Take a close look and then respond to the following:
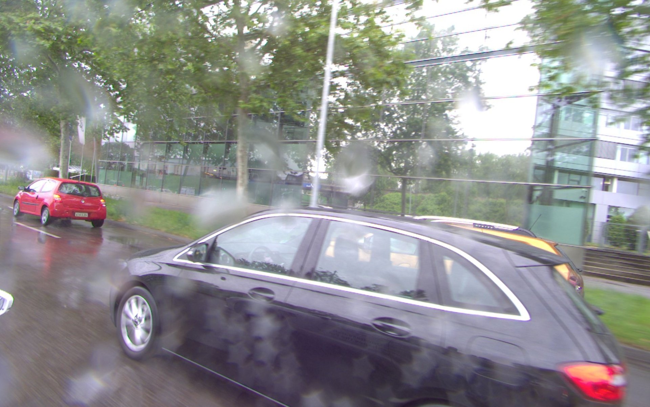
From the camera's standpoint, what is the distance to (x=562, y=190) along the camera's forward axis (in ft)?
48.0

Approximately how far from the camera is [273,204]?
2331 centimetres

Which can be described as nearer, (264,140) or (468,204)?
(468,204)

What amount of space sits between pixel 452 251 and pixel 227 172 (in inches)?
1008

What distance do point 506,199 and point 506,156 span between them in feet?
6.50

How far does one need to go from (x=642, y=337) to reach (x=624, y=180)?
48.5 meters

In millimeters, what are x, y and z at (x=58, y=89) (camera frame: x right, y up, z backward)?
(-15394, 6795, -19173)

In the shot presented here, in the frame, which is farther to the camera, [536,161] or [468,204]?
[468,204]

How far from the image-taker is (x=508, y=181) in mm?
15735

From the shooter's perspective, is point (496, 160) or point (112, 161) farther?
point (112, 161)

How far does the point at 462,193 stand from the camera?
16.8m

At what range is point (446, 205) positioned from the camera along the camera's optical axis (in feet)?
56.4

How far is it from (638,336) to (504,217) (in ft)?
35.8

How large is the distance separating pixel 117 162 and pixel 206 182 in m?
9.63

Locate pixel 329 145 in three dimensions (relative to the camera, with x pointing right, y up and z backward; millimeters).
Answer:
(105, 2391, -12399)

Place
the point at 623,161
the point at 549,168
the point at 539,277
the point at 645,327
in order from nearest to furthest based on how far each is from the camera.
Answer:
the point at 539,277
the point at 645,327
the point at 549,168
the point at 623,161

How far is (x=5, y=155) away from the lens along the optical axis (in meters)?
25.7

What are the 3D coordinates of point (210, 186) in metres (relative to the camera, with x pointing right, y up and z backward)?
(-14.42, 3.10, -41.52)

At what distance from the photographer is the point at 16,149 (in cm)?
2610

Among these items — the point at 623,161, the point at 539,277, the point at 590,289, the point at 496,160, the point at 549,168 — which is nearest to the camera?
the point at 539,277

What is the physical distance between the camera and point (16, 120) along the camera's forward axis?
108 ft

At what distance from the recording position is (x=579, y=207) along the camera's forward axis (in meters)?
14.3

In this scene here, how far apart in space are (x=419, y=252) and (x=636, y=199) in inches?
1723
